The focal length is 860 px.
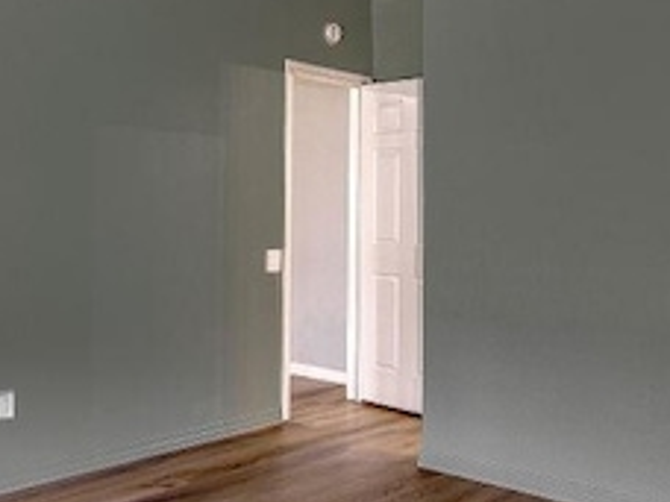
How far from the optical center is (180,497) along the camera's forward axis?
388cm

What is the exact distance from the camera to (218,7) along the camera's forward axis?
4.68 meters

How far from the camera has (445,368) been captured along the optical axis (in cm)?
447

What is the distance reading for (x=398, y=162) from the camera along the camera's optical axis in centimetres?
561

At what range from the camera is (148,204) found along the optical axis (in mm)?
4336

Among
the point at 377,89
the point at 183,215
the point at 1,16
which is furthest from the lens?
the point at 377,89

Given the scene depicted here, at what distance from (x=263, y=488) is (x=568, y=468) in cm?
137

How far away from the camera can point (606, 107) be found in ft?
13.2

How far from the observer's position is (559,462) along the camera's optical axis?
165 inches

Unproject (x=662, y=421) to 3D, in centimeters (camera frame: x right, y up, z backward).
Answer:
(131, -69, -393)

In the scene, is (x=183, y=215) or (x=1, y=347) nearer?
(x=1, y=347)

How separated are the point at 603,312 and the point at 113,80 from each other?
8.23 feet

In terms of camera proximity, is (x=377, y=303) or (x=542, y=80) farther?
(x=377, y=303)

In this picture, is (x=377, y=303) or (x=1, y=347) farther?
(x=377, y=303)

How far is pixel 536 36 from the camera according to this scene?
4.18 m

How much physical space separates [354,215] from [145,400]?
203cm

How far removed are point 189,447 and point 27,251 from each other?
4.89 ft

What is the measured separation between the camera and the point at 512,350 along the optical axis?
4294mm

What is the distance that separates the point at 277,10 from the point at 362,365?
2.43 metres

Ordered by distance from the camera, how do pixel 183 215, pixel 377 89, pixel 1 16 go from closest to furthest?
pixel 1 16
pixel 183 215
pixel 377 89

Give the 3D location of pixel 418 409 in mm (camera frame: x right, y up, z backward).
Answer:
(474, -978, -5656)

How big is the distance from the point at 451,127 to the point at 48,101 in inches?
78.5

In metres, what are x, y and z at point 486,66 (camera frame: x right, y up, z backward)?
(0.70, 0.91, -4.32)
